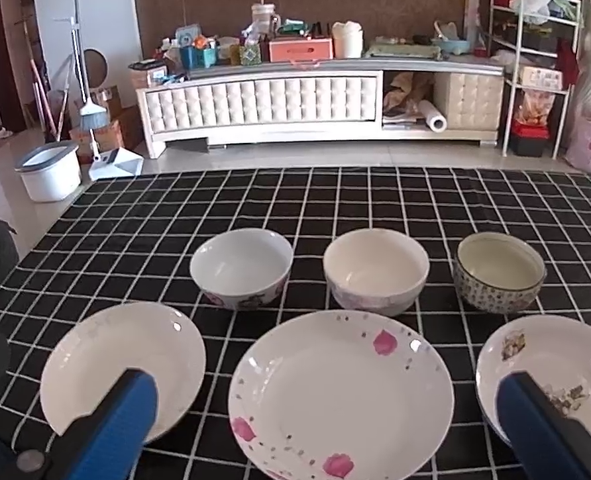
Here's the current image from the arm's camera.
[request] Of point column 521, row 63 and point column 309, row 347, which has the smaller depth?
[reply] Point column 309, row 347, by the look of it.
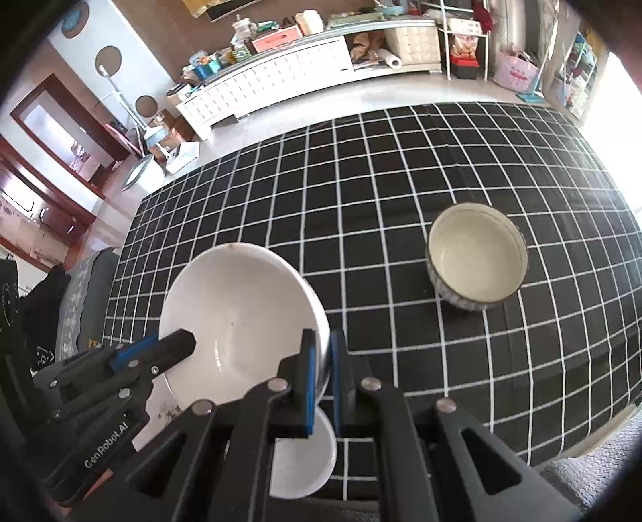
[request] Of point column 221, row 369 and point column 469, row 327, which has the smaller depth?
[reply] Point column 221, row 369, by the look of it.
